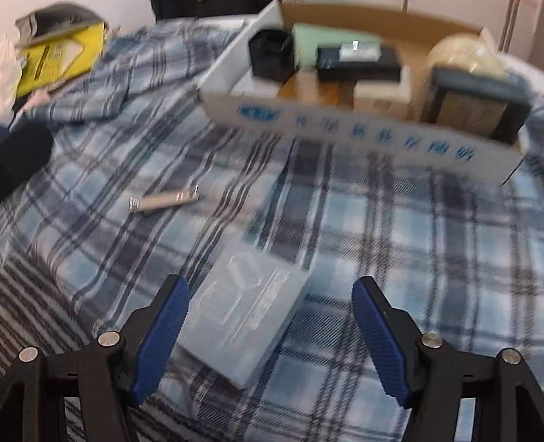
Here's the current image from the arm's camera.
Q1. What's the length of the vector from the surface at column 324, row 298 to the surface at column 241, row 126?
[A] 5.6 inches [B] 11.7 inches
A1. A

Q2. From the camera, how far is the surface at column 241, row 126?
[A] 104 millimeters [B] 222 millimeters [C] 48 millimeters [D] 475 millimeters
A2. B

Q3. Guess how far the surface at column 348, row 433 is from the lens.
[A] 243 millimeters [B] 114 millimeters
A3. B

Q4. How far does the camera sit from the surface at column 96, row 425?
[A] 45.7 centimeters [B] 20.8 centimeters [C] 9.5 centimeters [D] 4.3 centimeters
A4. D

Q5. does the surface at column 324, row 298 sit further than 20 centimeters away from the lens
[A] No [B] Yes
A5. A

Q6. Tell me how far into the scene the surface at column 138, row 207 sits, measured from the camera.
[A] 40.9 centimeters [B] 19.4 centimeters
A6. B

